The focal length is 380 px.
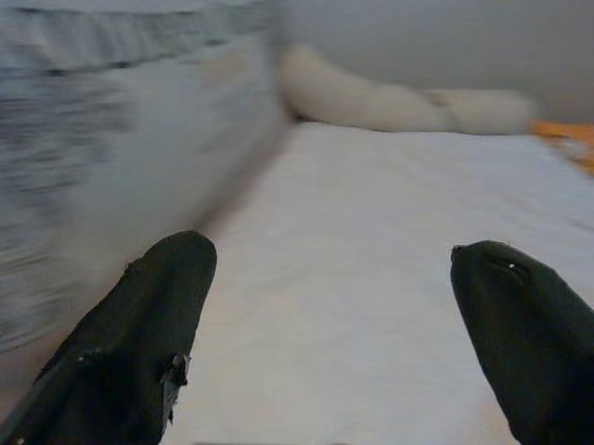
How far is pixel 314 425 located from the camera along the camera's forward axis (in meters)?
0.335

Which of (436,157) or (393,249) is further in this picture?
(436,157)

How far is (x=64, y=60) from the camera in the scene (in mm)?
331

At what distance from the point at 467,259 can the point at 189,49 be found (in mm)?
535

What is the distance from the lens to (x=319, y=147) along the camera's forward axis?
2.938 ft

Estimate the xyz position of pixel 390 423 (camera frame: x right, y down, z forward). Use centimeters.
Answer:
(8.1, 18.0, 33.9)

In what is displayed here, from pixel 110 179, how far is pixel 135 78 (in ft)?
0.404

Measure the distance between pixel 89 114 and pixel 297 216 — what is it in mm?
362

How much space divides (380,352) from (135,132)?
35.5cm

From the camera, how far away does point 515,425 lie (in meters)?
0.073

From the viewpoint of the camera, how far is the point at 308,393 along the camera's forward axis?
0.362 meters

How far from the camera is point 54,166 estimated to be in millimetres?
315

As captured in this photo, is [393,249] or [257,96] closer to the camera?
[393,249]

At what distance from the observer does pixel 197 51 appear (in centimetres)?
54.1

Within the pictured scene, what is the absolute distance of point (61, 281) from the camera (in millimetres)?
321

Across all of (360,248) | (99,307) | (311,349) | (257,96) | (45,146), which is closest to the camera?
(99,307)

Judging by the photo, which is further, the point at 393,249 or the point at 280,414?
the point at 393,249

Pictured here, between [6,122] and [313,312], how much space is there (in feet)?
1.127

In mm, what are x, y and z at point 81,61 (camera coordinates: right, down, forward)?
(-202, -149, 346)

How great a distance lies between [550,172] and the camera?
2.776ft

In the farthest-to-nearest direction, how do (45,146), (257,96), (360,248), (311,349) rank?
(257,96)
(360,248)
(311,349)
(45,146)

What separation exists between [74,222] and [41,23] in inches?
6.62

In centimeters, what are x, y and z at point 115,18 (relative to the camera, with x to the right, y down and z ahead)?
(-19.4, -21.6, 39.4)
